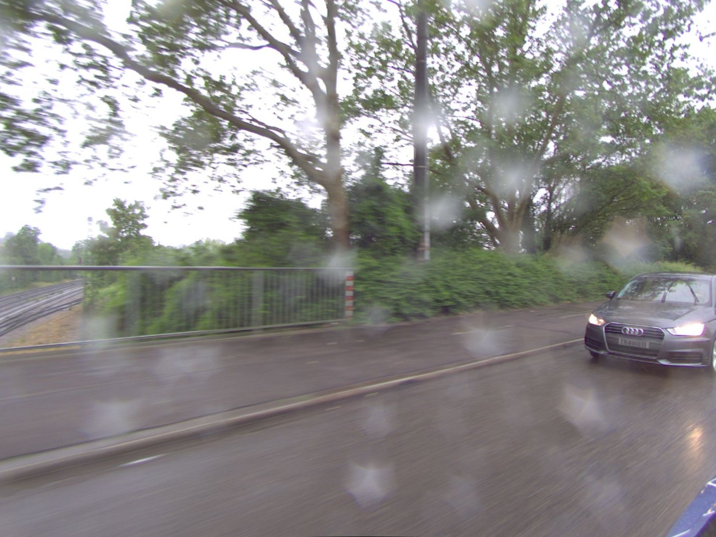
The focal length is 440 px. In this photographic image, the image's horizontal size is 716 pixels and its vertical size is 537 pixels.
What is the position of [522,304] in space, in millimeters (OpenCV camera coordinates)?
(5286, 1118, 14165)

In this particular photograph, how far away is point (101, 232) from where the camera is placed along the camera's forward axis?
51607 millimetres

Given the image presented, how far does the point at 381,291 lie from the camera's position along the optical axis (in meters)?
9.92

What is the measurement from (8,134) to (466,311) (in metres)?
12.4

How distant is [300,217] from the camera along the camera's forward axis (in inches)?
438

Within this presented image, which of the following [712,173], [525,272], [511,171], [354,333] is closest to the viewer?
[354,333]

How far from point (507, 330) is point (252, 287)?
5.23m

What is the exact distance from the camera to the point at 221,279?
841cm

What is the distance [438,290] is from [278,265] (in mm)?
4092

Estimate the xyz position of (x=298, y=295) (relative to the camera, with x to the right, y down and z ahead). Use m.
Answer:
(-1.16, 0.50, 8.68)

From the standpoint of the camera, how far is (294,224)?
1110 centimetres

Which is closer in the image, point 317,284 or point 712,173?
point 317,284

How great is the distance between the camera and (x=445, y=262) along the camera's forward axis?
1244 centimetres

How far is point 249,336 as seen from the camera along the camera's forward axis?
308 inches

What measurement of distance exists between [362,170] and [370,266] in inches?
119

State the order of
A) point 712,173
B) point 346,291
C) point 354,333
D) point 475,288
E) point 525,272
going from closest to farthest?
1. point 354,333
2. point 346,291
3. point 475,288
4. point 525,272
5. point 712,173

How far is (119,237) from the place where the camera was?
51.4m

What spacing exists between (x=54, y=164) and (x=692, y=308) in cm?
1423

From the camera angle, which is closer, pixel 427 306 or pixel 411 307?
pixel 411 307

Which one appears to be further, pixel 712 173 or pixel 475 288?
pixel 712 173

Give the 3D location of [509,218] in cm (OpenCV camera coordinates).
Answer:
(652, -206, 1896)

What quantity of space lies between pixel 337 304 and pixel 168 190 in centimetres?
897

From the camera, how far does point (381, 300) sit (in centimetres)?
985
